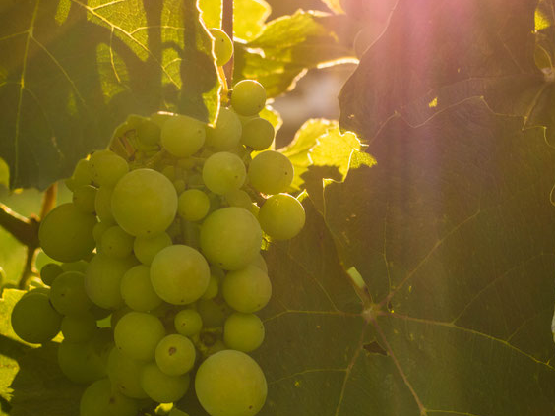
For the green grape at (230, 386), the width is 1.7 centimetres.
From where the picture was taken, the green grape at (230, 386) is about 26.9 centimetres away.
